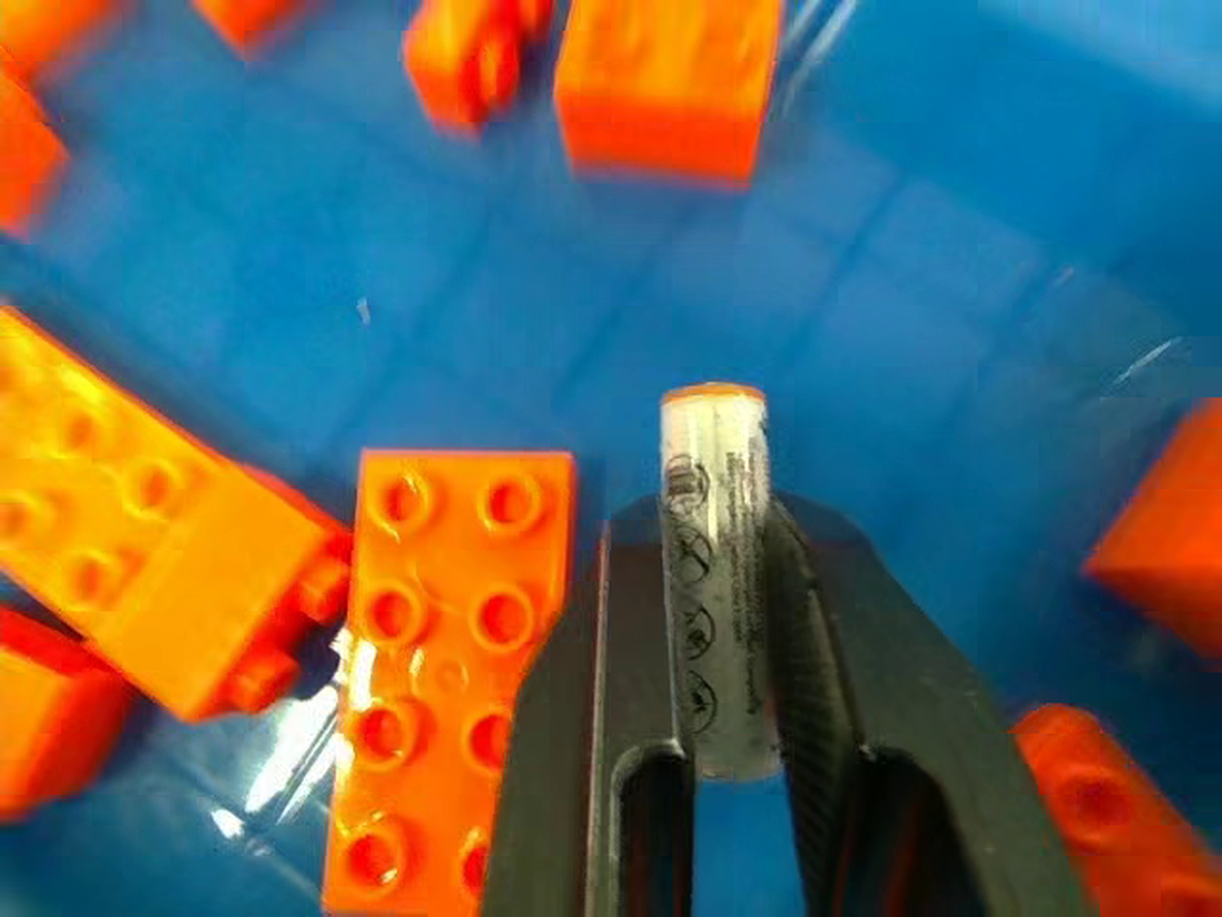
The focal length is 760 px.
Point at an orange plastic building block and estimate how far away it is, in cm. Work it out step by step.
Pixel: (188, 564)
Endpoints: (67, 621), (186, 436)
Apparent size = sqrt((186 - 67)^2 + (621 - 436)^2) = 220 px
True size: about 3.2 cm
Depth = focal length * true size / apparent size = 760 * 3.2 / 220 = 11.1 cm
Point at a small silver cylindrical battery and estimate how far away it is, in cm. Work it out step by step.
Pixel: (715, 425)
Endpoints: (713, 384), (726, 778)
Apparent size = sqrt((726 - 713)^2 + (778 - 384)^2) = 394 px
True size: about 4.8 cm
Depth = focal length * true size / apparent size = 760 * 4.8 / 394 = 9.3 cm
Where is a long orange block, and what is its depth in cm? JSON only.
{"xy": [65, 705], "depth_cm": 10.7}
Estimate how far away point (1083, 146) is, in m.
0.131
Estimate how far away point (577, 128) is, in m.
0.126
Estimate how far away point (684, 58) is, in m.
0.116
